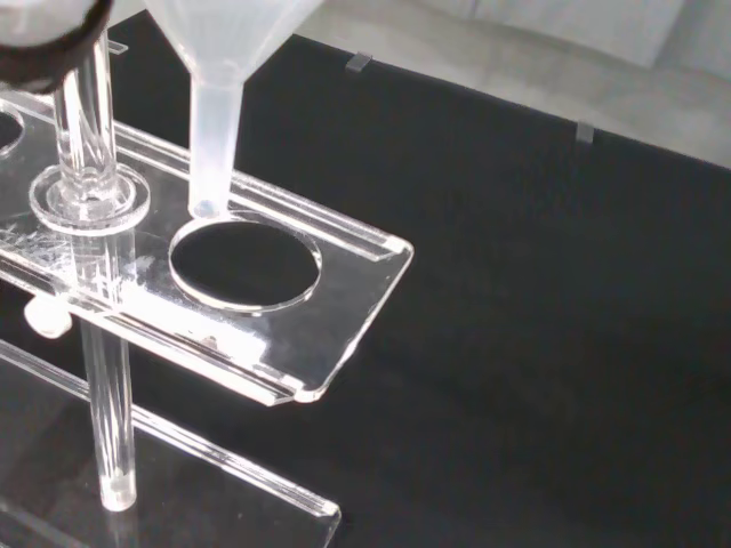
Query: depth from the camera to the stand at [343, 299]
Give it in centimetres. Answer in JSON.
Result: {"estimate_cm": 20.3}
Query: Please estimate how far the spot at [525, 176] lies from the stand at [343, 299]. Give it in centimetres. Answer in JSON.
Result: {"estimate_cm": 47.6}
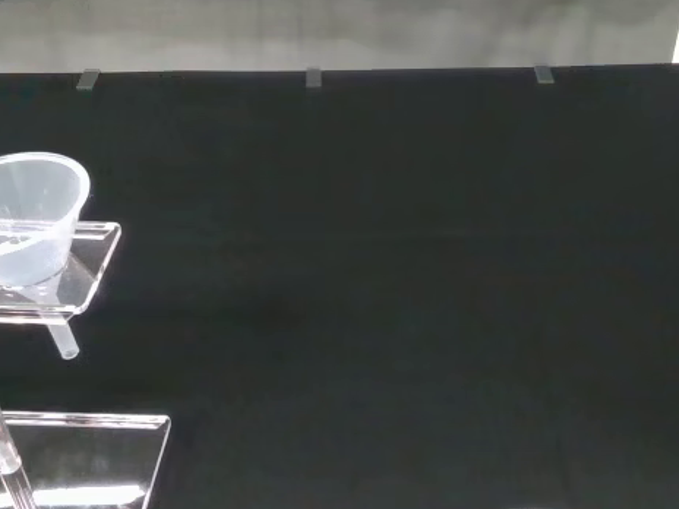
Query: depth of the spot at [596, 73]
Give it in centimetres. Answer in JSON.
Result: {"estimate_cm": 103.5}
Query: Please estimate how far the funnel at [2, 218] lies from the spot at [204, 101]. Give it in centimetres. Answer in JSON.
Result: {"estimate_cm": 52.5}
